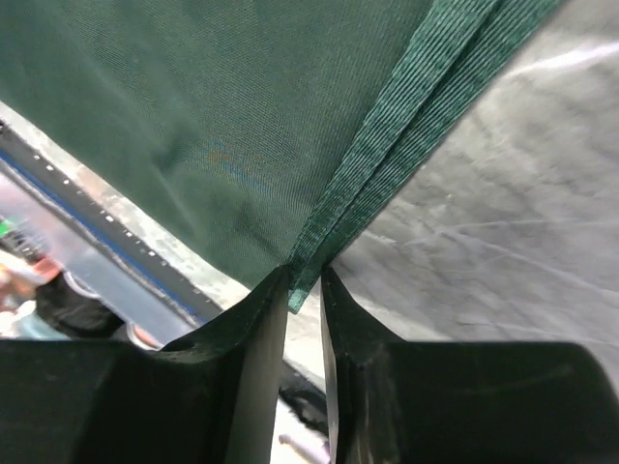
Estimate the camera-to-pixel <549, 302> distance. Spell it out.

four inches

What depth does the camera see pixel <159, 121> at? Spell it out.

five inches

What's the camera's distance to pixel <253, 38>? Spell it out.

three inches

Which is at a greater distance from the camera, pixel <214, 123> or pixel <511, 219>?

pixel <214, 123>

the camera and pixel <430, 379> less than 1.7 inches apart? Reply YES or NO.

YES

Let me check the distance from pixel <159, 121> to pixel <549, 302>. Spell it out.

five inches

